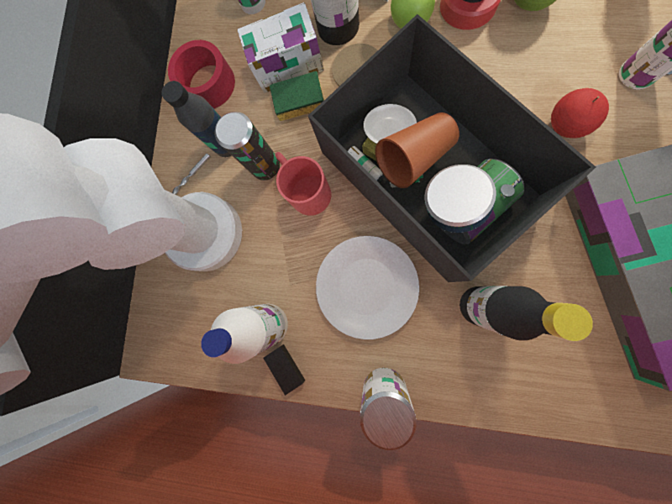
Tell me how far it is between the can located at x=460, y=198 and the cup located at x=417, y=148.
Close to 8.4 centimetres.
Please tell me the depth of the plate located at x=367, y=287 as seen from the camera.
Maybe 50.5 centimetres.
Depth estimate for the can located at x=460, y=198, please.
I'd say 39.7 centimetres.
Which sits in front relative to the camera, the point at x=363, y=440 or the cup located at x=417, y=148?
The cup located at x=417, y=148 is closest.
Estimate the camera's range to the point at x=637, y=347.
It's about 42.7 centimetres away.
